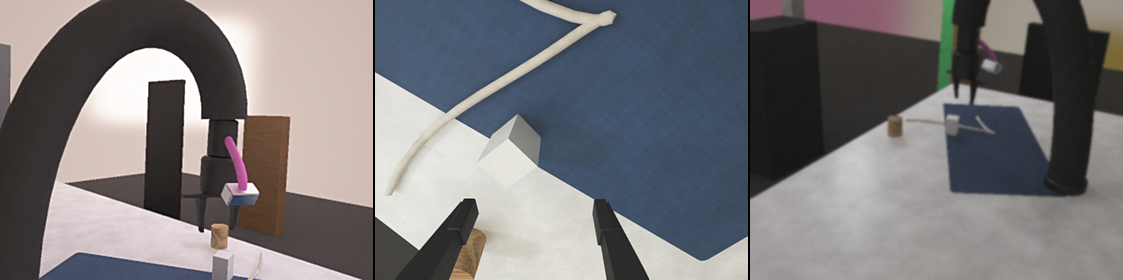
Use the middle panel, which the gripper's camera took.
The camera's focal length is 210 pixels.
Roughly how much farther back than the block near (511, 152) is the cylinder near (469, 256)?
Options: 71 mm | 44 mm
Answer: 71 mm
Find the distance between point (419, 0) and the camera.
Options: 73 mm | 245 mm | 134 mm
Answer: 134 mm
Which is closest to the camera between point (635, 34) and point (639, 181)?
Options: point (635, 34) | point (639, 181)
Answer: point (635, 34)
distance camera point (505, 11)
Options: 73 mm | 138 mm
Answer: 138 mm
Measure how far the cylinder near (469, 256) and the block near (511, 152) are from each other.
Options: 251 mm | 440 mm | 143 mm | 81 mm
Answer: 143 mm
